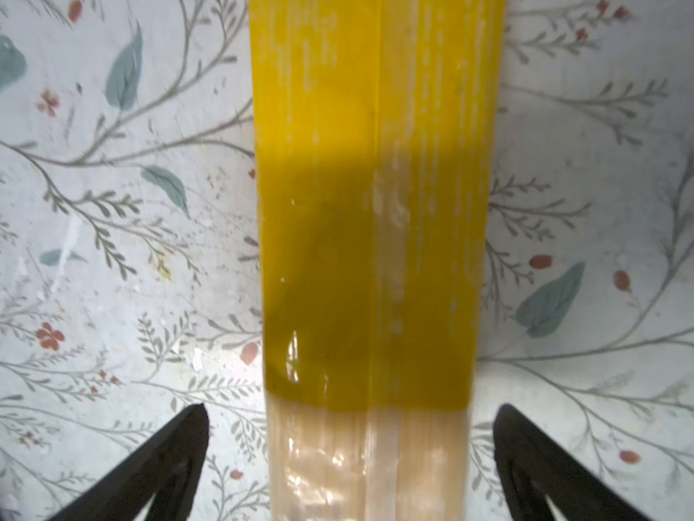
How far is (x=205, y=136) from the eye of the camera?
0.398ft

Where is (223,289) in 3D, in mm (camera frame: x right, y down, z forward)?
(-55, 12, 131)

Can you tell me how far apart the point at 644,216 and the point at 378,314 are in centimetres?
10.7

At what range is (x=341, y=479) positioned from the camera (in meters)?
0.106

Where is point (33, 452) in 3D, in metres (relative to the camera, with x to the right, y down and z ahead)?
(-0.165, 0.094, 0.157)

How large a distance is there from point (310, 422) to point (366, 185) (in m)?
0.078

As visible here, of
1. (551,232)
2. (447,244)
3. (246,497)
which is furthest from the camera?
(246,497)

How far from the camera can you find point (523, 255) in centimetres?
11.5

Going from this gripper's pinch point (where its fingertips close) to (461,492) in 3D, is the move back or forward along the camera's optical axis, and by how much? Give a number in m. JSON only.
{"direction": "forward", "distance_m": 0.017}

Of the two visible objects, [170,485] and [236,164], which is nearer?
[170,485]

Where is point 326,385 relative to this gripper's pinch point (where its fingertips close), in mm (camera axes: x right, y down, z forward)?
(-7, -9, 4)

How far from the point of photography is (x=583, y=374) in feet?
0.391

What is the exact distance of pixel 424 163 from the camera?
88 millimetres

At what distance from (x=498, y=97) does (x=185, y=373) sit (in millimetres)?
173

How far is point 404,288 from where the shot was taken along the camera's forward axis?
93 millimetres

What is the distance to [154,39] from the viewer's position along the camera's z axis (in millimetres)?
117

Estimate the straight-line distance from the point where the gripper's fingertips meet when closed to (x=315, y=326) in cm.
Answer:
3.0

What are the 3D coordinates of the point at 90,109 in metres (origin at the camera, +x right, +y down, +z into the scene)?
(-0.110, -0.061, 0.125)

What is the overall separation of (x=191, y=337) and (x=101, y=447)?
0.079 m

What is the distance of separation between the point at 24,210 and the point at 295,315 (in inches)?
5.60

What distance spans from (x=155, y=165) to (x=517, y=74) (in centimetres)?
14.8

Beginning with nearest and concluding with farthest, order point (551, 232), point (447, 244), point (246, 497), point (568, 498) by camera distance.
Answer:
1. point (568, 498)
2. point (447, 244)
3. point (551, 232)
4. point (246, 497)

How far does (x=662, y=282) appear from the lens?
4.35 inches

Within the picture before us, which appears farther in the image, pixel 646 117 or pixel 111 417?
pixel 111 417

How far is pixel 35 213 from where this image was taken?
0.445 ft

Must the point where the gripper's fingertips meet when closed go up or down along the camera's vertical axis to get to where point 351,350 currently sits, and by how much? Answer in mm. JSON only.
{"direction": "up", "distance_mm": 21}
